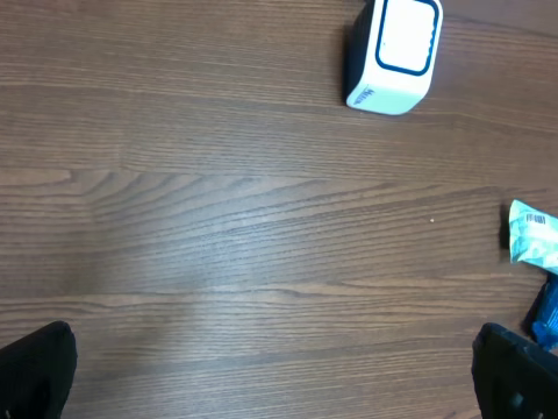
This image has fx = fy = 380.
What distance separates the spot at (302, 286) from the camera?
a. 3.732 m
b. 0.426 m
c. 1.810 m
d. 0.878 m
b. 0.426 m

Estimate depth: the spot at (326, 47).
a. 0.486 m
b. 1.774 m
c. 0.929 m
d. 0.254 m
a. 0.486 m

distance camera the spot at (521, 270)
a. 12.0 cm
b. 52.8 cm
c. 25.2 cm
b. 52.8 cm

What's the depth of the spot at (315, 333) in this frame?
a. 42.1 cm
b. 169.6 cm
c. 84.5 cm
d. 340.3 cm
a. 42.1 cm

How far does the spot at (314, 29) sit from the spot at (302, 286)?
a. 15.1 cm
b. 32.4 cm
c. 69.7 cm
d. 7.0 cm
b. 32.4 cm

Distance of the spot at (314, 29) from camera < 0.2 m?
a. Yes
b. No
b. No

